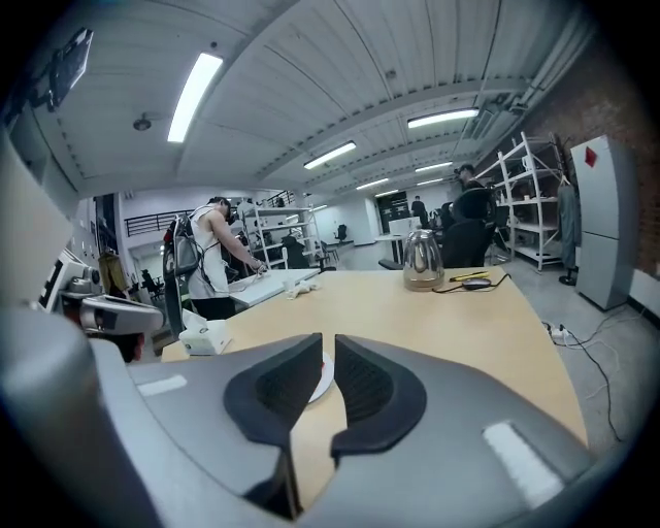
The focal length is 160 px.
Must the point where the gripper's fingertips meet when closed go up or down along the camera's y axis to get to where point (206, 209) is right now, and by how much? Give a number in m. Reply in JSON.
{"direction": "up", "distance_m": 0.399}

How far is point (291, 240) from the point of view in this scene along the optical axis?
7.701ft

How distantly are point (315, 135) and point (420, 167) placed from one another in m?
3.55

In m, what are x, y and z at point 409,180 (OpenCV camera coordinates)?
(2.552, -2.540, 4.451)

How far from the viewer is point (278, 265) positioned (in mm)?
3500

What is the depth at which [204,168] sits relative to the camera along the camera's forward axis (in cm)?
231.6

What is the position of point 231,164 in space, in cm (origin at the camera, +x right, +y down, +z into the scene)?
(-203.7, -193.1, 257.4)

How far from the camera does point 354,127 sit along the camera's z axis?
2077 millimetres

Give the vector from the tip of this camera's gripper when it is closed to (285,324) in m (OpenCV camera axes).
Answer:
(-0.149, 0.167, 0.385)

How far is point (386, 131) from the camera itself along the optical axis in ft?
8.43

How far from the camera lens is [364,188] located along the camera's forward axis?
495.0 centimetres

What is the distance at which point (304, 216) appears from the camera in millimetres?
4611

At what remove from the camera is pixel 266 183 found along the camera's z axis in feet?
12.19

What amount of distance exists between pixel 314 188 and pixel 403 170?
3.00 meters

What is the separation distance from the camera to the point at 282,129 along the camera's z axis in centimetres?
204.7

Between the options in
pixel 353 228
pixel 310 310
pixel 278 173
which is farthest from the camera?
pixel 353 228

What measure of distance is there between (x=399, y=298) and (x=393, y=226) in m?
2.26

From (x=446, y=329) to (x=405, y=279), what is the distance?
280 mm

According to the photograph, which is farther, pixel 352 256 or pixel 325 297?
pixel 352 256

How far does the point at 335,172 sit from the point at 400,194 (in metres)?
2.23

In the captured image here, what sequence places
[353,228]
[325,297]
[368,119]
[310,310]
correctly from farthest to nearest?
[353,228] → [368,119] → [325,297] → [310,310]

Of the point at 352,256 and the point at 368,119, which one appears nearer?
the point at 368,119

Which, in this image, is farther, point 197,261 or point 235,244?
point 235,244

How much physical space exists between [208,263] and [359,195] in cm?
494.7

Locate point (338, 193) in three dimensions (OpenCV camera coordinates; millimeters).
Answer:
(257, -2289, 5185)

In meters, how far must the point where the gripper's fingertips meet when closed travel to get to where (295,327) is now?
0.41

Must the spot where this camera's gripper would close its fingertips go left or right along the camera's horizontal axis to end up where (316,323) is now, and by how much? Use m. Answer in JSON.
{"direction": "left", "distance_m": 0.041}
